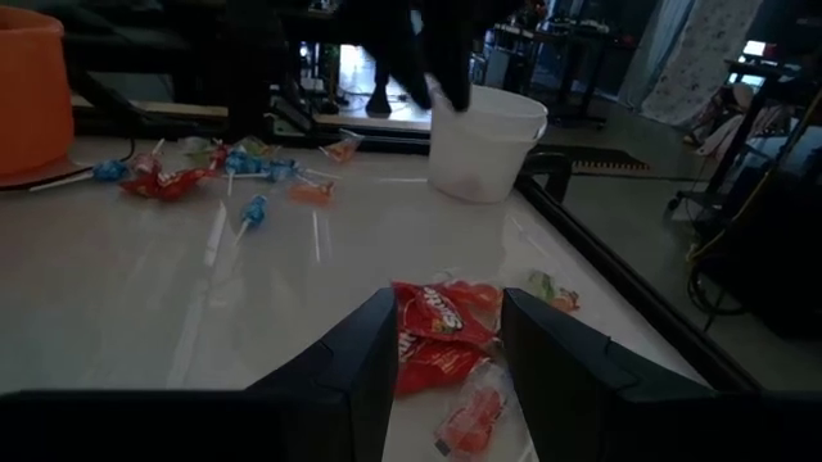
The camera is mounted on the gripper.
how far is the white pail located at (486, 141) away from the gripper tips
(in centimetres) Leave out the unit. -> 37.5
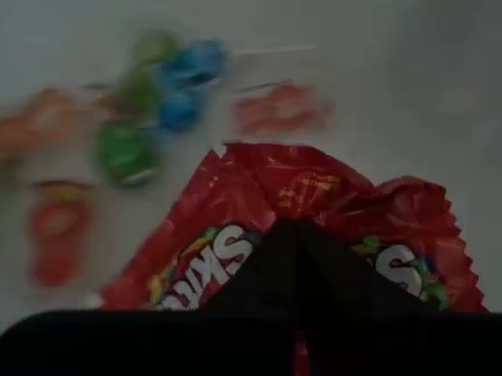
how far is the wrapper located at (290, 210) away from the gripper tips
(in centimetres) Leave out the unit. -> 0.8
